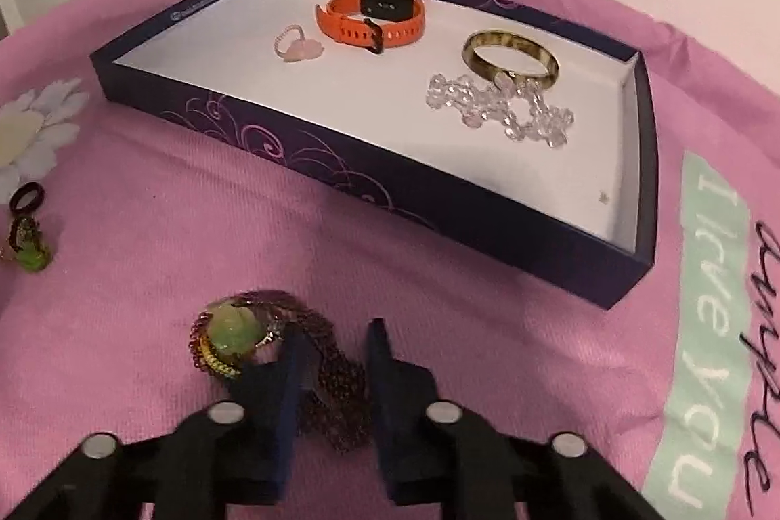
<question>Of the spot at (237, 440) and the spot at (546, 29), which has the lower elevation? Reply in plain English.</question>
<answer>It's the spot at (546, 29).</answer>
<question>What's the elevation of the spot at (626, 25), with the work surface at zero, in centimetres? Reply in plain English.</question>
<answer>Its height is 2.7cm.</answer>
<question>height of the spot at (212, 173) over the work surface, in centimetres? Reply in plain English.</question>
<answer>It's 0.0cm up.</answer>
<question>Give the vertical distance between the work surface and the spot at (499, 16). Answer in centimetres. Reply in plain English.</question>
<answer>Its height is 1.8cm.</answer>
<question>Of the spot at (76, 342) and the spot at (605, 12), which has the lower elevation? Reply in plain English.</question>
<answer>The spot at (76, 342) is lower.</answer>
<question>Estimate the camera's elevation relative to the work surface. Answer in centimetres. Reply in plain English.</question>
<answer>It's 12.3cm up.</answer>
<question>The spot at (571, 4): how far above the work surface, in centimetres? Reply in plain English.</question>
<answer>Its height is 2.5cm.</answer>
